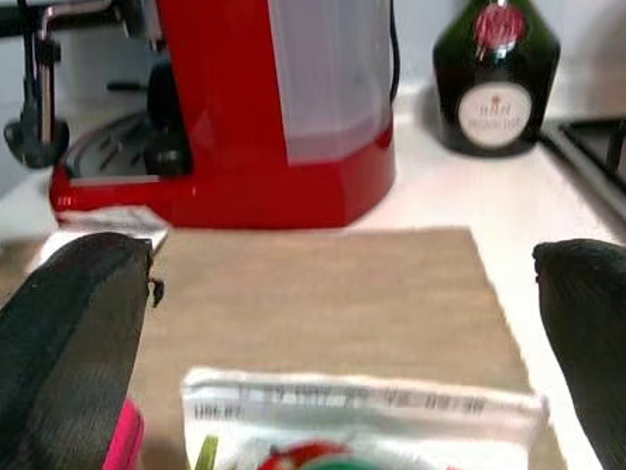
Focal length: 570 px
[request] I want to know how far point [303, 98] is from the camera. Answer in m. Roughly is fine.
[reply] Close to 0.35 metres.
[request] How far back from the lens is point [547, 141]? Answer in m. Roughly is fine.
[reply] Estimated at 0.48 metres.
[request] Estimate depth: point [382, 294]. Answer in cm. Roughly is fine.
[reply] It's 32 centimetres away.
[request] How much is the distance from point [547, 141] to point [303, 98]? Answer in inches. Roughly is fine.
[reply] roughly 9 inches
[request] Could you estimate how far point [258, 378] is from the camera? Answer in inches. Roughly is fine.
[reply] Estimated at 5 inches.
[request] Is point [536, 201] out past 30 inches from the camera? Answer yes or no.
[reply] no
